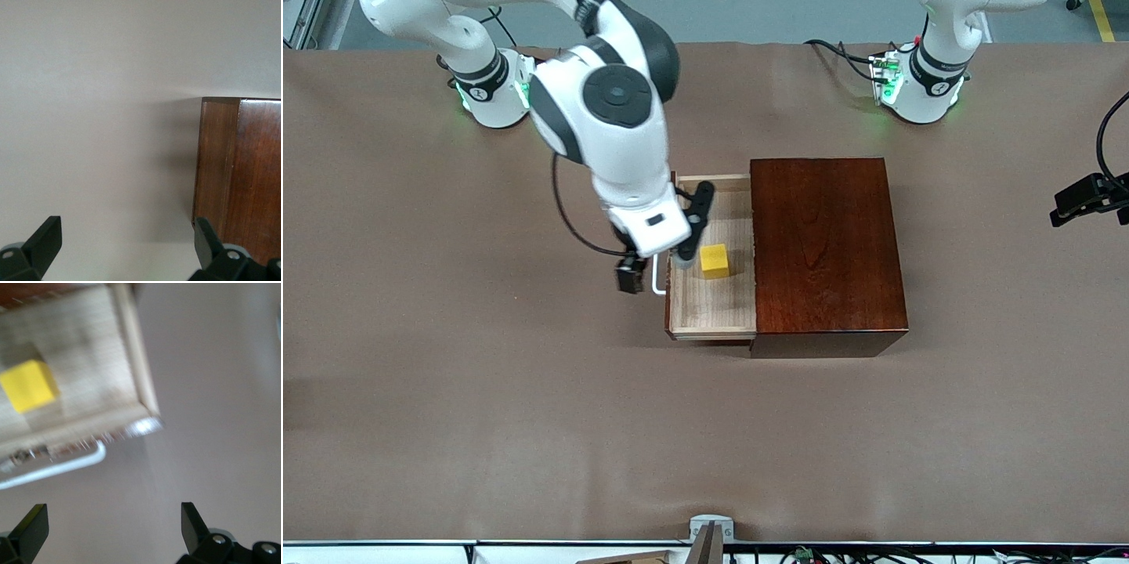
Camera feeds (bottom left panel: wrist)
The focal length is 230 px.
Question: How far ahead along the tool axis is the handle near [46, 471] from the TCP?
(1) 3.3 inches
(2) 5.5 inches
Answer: (2)

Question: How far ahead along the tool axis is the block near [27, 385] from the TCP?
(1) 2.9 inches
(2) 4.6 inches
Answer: (2)

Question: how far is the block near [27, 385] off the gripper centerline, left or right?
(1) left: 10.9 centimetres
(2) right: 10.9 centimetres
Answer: (1)

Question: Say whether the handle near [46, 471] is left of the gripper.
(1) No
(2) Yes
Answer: (2)

